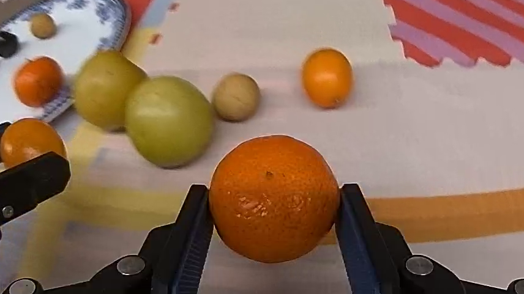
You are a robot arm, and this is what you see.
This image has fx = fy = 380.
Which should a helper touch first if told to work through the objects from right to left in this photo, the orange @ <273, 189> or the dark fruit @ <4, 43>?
The orange.
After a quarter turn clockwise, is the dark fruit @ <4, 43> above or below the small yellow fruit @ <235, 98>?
Above.
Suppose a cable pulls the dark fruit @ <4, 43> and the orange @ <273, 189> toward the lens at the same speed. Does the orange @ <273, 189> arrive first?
Yes.
